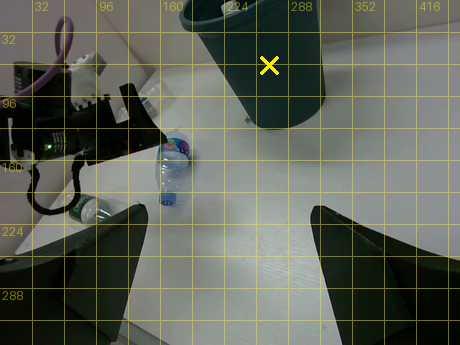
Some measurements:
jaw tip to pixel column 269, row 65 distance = 13.9 in
